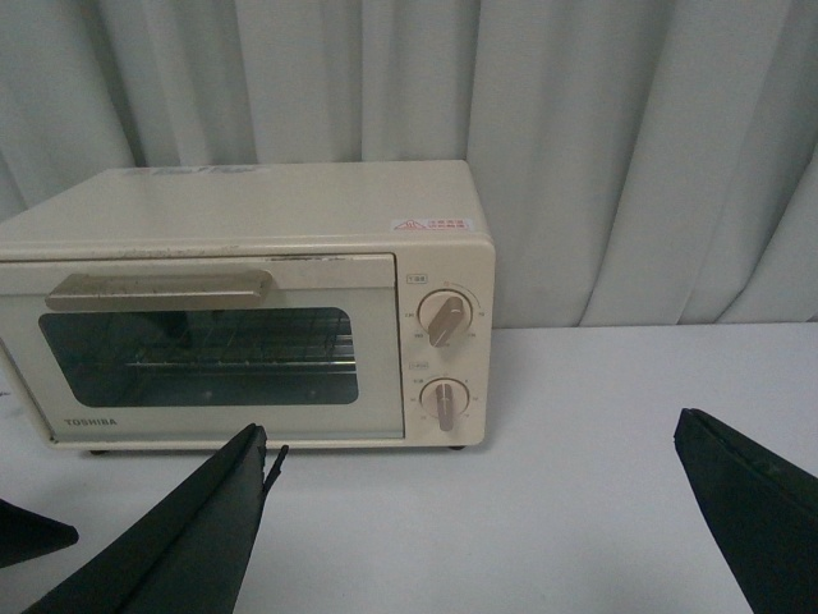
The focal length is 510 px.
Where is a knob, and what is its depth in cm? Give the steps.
Location: (444, 319)
Edges: (423, 326), (469, 303)
Size in the image = √((469 − 423)² + (326 − 303)²) = 51 px
True size ≈ 3.5 cm
Depth = focal length × true size / size in the image = 510 × 3.5 / 51 = 35.0 cm
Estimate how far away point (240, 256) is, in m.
0.324
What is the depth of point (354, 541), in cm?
36.5
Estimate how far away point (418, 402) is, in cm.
38.1
